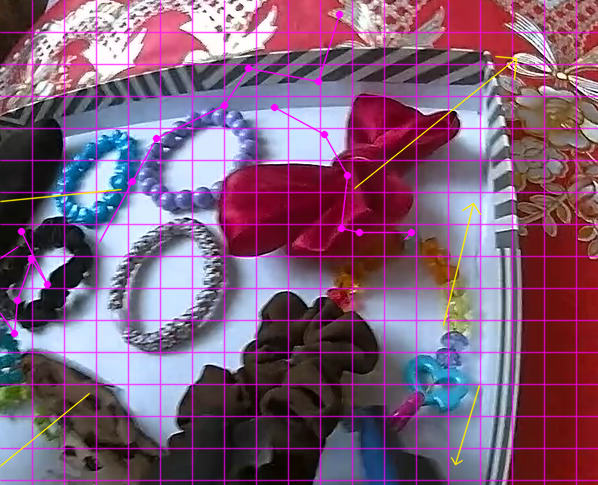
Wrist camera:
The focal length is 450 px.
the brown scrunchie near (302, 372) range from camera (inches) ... 5
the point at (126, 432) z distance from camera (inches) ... 5
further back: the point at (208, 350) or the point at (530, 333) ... point at (208, 350)
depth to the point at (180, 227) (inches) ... 8
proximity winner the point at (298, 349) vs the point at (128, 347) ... point at (298, 349)
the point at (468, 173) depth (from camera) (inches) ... 7
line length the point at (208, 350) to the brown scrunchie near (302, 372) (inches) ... 2
